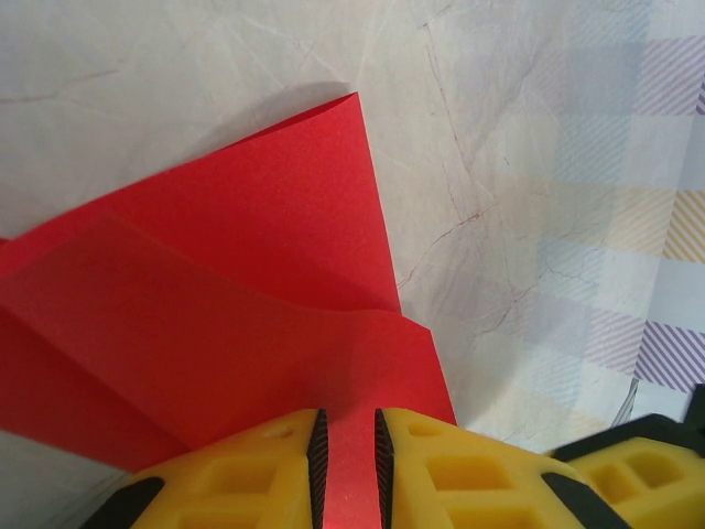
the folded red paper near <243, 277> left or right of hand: Left
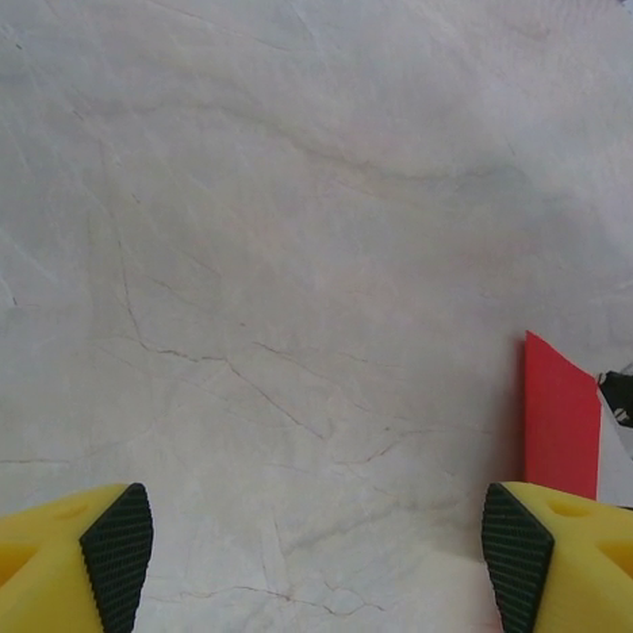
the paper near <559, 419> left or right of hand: Right
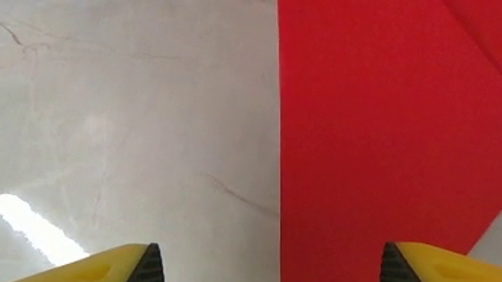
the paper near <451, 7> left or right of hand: Right
